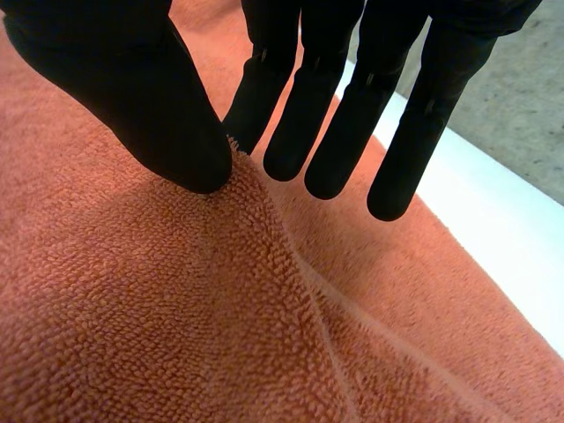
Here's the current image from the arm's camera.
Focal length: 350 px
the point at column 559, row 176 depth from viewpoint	0.43 m
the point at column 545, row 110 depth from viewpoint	0.42 m
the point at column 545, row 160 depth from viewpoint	0.44 m
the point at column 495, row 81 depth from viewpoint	0.45 m
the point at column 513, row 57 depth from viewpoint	0.43 m
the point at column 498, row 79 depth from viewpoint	0.45 m
